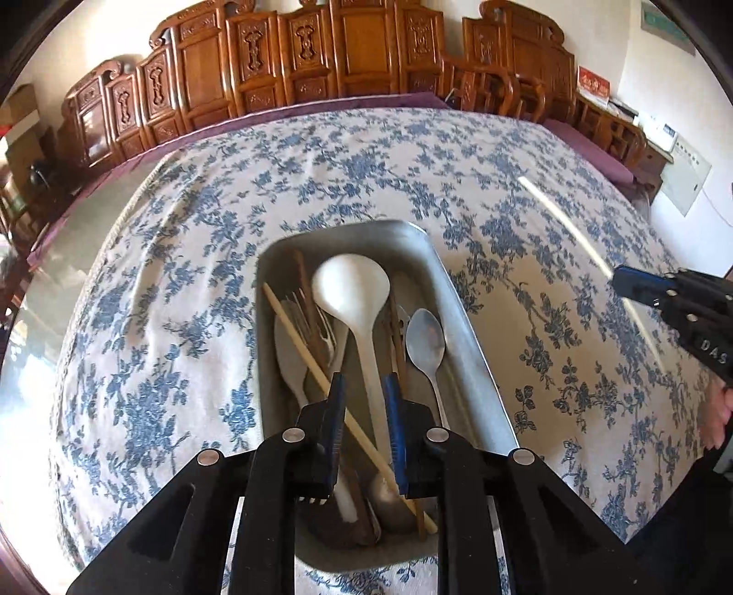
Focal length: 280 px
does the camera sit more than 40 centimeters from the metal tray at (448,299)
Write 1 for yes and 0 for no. 0
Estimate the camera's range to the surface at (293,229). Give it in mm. 282 millimeters
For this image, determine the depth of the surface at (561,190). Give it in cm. 34.3 centimeters
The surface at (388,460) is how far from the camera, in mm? 159 millimeters
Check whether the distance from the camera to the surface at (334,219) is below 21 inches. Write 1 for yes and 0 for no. 1
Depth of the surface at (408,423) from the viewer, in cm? 8.6 centimeters
